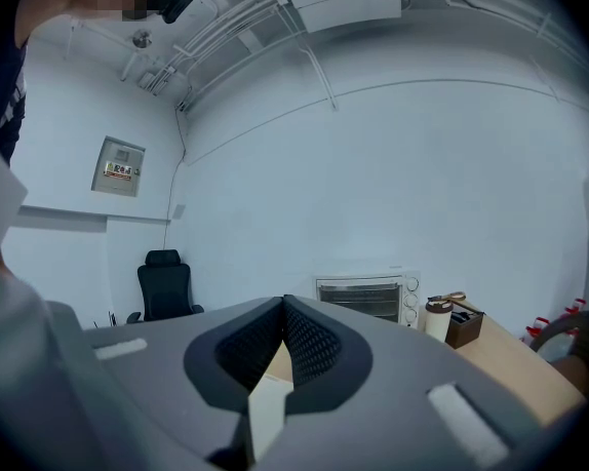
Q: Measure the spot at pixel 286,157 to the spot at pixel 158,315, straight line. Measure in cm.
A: 185.0
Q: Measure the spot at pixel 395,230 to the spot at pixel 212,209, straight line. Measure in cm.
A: 144.2
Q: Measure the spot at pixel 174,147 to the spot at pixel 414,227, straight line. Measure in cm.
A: 253.5
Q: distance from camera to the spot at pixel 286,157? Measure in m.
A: 1.026
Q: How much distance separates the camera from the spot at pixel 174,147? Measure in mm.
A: 1467
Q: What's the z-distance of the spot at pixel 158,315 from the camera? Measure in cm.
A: 111.0
